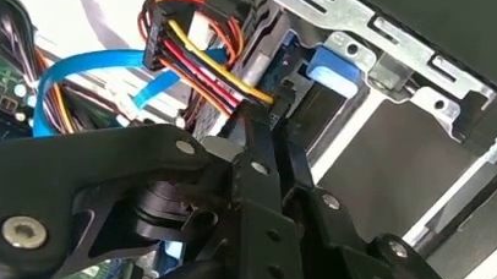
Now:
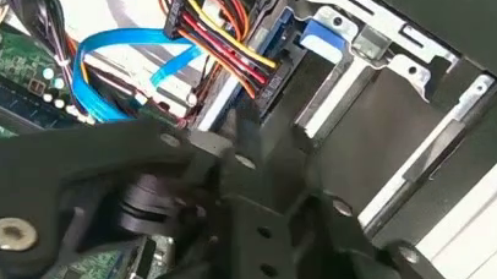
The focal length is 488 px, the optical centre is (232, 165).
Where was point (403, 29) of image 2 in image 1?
[432, 61]
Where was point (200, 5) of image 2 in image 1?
[185, 31]
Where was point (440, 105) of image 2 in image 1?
[471, 146]
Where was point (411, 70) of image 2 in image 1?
[438, 104]
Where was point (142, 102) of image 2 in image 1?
[124, 124]
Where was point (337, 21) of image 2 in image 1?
[351, 49]
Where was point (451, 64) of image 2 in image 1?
[487, 100]
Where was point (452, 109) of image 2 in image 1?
[486, 151]
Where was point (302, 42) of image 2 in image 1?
[310, 73]
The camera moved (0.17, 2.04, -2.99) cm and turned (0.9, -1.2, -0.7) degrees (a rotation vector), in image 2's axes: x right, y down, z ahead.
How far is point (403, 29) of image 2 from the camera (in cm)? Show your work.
In image 1: (432, 61)
Lens distortion: small
Without the rotation = (432, 61) rotated by (-0.9, 1.2, 0.7) degrees = (445, 71)
Shift in x = 445 - 403 = 42 px
Pixels from centre = 445 - 232 = 213 px
Depth = (focal length * move right - pixels from centre * move ahead) / shift = (488 * 0.17 - 213 * (-2.99)) / 42 = (82.96 - (-636.87)) / 42 = 719.83 / 42 = 17.1 cm
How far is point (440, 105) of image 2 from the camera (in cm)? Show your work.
In image 1: (471, 146)
Lens distortion: small
Without the rotation = (471, 146) rotated by (-0.9, 1.2, 0.7) degrees = (484, 157)
Shift in y = 157 - 105 = 52 px
Pixels from centre = 157 - 165 = -8 px
Depth = (focal length * move down - pixels from centre * move ahead) / shift = (488 * 2.04 - (-8) * (-2.99)) / 52 = (995.52 - 23.92) / 52 = 971.6 / 52 = 18.7 cm
